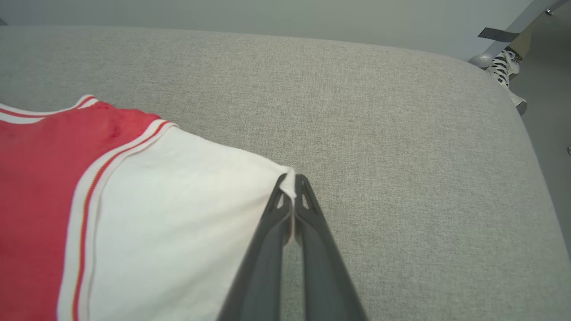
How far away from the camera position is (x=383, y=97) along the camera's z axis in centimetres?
21.5

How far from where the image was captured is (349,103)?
0.209 m

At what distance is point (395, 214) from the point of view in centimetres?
16.9

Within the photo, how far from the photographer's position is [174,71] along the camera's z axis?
0.220 m

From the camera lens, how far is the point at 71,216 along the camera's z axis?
14.9cm

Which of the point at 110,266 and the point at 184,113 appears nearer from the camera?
the point at 110,266

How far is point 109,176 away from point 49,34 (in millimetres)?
242

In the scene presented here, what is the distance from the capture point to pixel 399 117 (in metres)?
0.206

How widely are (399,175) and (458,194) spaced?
0.052m

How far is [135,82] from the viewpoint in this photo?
0.211 metres

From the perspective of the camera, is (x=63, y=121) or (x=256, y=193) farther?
(x=63, y=121)

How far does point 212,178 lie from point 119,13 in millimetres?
538

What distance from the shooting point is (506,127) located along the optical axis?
218mm

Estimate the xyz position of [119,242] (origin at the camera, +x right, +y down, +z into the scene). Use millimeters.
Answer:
(-109, 55, 142)

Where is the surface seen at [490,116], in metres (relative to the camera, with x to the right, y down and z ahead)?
(0.213, -0.045, 0.220)

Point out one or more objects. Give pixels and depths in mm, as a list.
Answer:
- padding (244, 107): 202 mm
- laced shoe (504, 67): 560 mm

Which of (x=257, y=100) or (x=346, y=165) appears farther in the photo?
(x=257, y=100)

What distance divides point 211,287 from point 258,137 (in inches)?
4.52
